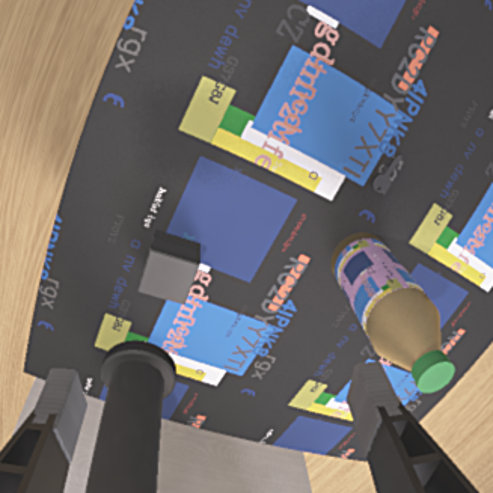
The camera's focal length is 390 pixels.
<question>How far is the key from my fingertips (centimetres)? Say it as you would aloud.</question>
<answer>thirty-one centimetres</answer>
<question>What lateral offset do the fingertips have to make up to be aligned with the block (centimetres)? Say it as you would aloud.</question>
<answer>left by four centimetres</answer>
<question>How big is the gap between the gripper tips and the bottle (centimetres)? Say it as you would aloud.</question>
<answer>twenty-one centimetres</answer>
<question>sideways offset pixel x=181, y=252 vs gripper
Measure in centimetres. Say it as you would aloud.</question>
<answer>left by three centimetres</answer>
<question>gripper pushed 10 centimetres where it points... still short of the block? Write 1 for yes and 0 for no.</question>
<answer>1</answer>
